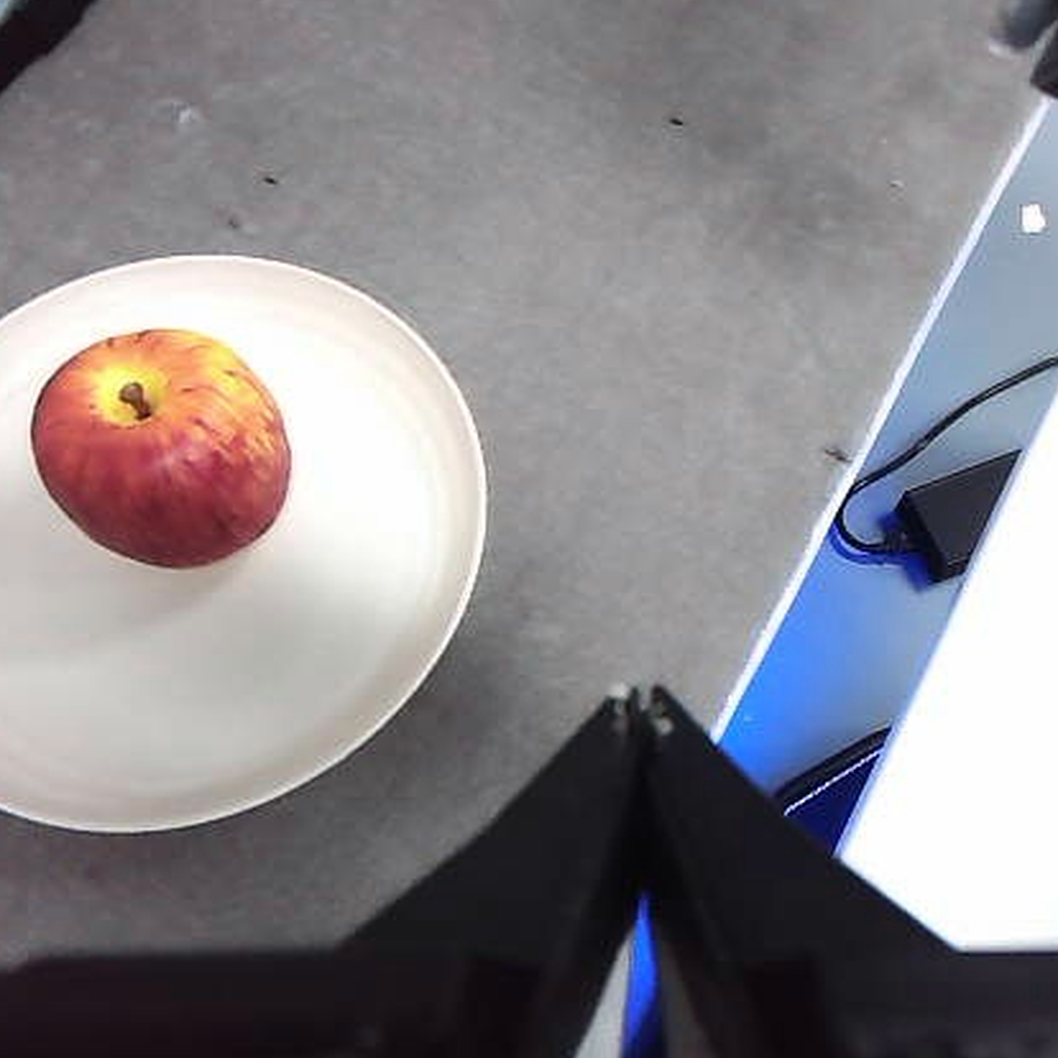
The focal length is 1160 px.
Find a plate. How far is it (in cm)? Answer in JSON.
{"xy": [90, 688], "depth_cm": 37.5}
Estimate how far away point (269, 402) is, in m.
0.37
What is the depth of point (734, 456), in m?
0.42
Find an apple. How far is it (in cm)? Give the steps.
Position in the image: (157, 438)
Edges: (107, 338), (216, 557)
Span in the image = √((216 - 107)² + (557 - 338)²) = 245 px
Physical span ≈ 7.3 cm
Distance = focal length × physical span / span in the image = 1160 × 7.3 / 245 = 34.6 cm
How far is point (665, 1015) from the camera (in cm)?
10.9
